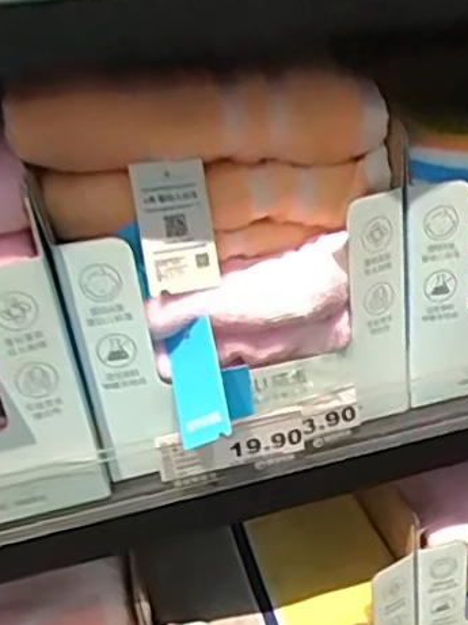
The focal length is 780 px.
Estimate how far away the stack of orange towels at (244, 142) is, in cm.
42.0
